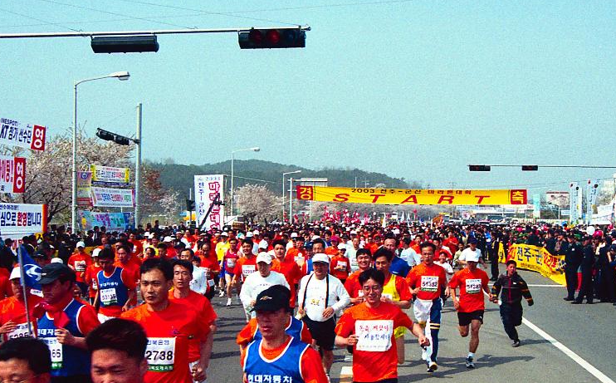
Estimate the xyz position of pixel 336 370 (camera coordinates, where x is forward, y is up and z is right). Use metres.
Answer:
(11.22, -2.56, 0.41)

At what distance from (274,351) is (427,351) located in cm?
695

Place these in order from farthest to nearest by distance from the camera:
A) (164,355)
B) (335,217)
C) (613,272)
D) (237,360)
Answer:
1. (335,217)
2. (613,272)
3. (237,360)
4. (164,355)

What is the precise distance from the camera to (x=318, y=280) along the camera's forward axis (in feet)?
31.0

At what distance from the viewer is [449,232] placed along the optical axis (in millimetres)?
29479

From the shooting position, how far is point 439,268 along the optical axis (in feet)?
37.6

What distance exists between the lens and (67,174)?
48.1 m

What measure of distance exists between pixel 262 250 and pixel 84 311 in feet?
27.4

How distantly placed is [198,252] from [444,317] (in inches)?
227

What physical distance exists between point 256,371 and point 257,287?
5.36 meters

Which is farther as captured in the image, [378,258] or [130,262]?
[130,262]

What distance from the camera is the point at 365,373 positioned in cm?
663

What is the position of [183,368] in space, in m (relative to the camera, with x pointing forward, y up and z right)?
(6.18, -1.38, -0.96)

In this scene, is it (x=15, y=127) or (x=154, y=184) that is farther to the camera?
(x=154, y=184)

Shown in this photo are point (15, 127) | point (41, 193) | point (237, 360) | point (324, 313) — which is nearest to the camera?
point (324, 313)

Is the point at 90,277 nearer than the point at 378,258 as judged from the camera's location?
No

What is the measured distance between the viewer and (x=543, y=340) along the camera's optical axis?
557 inches

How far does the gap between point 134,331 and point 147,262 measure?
3089 mm

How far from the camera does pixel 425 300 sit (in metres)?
11.3

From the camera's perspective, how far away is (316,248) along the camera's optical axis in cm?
1285

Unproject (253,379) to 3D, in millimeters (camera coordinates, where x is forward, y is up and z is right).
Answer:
(4655, -1109, -319)

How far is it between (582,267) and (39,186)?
3409 cm

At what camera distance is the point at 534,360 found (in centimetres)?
1186
